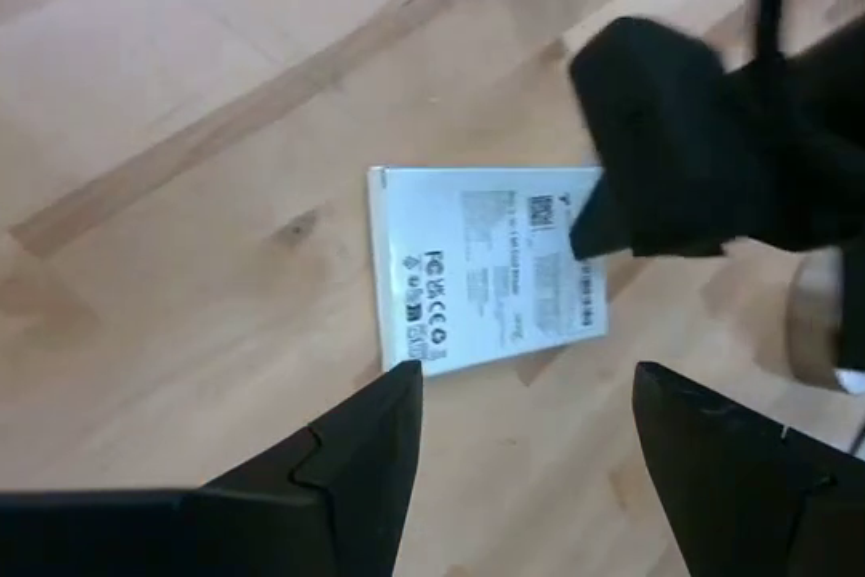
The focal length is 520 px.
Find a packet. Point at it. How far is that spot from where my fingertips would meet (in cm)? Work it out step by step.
Where the fingertips would meet: pixel (531, 384), depth ≈ 11.0 cm
Packet: pixel (487, 263), depth ≈ 22.3 cm
Ahead = object depth - fingertip depth = 22.3 - 11.0 = 11.3 cm
Right of the fingertips ≈ -0.8 cm
Down from the fingertips ≈ -3.2 cm
Distance = √(ahead² + right² + down²) = √(11.3² + (-0.8)² + (-3.2)²) = 11.8 cm
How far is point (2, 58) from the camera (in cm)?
14.5
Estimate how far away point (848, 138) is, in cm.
14.7
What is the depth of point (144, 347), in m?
0.172
